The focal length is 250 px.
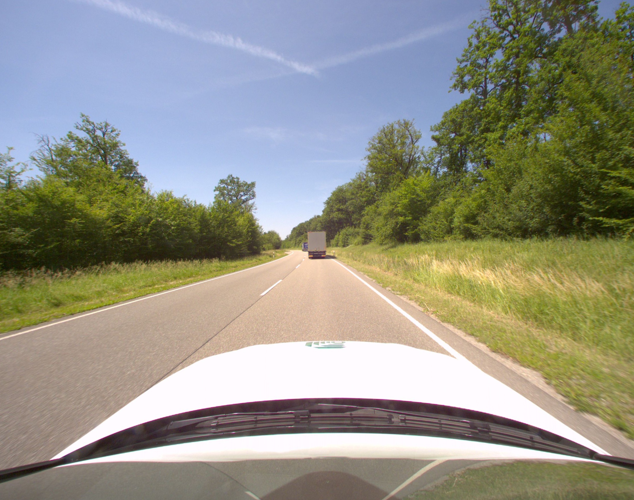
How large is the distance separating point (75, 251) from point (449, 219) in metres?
25.1

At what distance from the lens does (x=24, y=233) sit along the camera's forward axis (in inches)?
556

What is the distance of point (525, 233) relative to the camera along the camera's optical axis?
1143 cm

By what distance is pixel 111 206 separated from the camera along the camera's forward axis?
1692 centimetres

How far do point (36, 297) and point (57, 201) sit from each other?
29.9 ft

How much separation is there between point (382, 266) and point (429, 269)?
647 cm

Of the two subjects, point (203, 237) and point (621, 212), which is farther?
point (203, 237)

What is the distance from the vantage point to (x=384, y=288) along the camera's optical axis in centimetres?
925

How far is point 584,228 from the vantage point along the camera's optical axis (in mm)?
9201

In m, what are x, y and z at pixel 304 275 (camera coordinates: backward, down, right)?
(-14.44, 1.44, -0.68)

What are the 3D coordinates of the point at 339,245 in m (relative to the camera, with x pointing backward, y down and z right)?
(-77.44, -1.55, 7.17)

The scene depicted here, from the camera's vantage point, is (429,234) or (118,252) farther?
(429,234)

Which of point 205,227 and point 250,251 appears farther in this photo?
point 250,251

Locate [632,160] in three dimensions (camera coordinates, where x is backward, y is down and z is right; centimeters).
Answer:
(-770, -281, 1012)

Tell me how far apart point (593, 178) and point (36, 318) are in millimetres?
16443

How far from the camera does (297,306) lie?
665 cm

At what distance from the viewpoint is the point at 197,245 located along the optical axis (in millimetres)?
29306

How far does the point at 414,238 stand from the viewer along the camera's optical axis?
2611cm

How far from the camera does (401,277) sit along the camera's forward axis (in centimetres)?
1262

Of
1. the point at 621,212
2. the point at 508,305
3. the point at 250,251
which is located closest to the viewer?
the point at 508,305

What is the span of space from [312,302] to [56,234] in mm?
15366

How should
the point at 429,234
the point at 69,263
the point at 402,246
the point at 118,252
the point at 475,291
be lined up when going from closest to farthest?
the point at 475,291, the point at 69,263, the point at 118,252, the point at 429,234, the point at 402,246

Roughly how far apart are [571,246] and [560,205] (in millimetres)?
2976
